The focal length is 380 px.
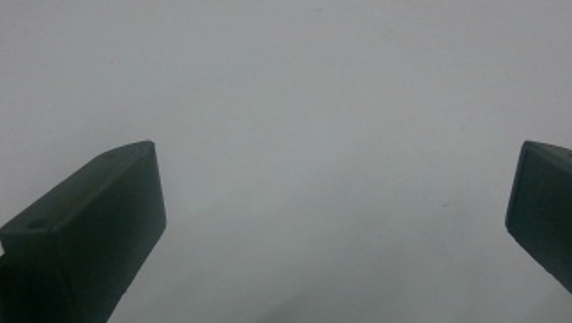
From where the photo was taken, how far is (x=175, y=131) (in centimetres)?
17.8

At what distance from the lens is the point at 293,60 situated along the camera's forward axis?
0.674 ft

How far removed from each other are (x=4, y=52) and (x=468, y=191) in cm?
26.5

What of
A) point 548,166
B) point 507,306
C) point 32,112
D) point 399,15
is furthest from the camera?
point 399,15

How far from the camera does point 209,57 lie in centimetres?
21.4

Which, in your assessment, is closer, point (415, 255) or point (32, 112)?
point (415, 255)

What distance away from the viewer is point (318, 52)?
0.208 metres

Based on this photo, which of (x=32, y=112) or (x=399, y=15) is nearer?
(x=32, y=112)

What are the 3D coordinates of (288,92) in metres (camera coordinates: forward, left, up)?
(0.189, -0.002, 0.034)

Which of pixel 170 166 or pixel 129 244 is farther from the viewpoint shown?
pixel 170 166

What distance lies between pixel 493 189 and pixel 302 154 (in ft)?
0.250

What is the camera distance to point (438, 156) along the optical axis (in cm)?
15.4

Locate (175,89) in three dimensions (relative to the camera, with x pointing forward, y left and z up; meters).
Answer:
(0.199, 0.055, 0.037)

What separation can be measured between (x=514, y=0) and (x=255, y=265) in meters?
0.222

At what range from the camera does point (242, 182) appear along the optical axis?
0.155m

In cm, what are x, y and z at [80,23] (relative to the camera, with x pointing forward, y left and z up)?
(25.2, 13.0, 8.7)

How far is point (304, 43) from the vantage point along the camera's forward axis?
21.5cm

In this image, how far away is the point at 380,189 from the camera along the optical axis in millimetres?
146

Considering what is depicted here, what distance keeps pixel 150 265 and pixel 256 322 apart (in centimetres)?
4.3

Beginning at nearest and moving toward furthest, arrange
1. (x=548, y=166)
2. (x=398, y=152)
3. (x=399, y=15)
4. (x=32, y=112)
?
(x=548, y=166) → (x=398, y=152) → (x=32, y=112) → (x=399, y=15)

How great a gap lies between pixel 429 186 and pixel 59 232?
0.123 m

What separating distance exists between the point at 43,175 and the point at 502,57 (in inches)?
8.84

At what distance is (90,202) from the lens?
70 millimetres
